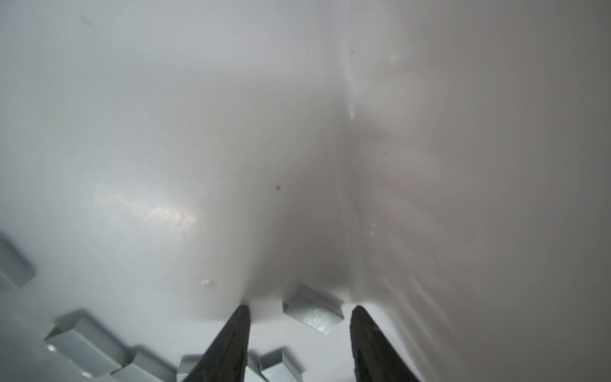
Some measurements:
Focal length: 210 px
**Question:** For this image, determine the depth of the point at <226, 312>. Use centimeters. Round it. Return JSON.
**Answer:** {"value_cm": 9}

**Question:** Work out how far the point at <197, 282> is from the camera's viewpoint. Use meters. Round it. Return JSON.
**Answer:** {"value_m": 0.08}

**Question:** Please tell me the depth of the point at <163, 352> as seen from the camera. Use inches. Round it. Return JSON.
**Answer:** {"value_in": 4}

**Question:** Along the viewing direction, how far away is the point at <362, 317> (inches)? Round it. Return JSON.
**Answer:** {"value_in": 3}

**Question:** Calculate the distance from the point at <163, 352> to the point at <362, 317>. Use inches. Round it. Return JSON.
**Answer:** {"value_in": 4}

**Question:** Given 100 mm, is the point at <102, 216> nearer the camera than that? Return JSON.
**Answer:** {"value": true}

